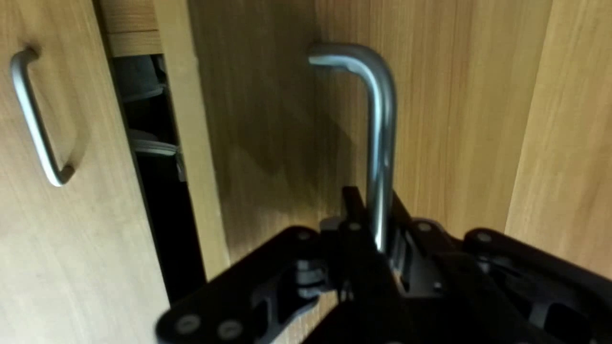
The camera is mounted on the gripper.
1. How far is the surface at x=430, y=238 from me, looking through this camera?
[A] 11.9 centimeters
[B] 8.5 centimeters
[A] 11.9 centimeters
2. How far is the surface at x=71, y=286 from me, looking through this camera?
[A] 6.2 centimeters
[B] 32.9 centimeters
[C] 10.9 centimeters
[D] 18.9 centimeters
[B] 32.9 centimeters
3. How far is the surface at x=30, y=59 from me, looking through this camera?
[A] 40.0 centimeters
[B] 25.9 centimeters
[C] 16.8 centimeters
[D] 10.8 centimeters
[B] 25.9 centimeters
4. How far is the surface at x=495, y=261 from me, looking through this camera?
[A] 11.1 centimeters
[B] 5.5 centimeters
[A] 11.1 centimeters
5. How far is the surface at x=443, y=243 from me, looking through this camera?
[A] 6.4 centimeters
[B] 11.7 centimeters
[B] 11.7 centimeters
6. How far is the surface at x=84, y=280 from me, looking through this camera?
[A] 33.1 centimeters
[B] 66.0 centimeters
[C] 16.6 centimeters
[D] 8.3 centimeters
[A] 33.1 centimeters
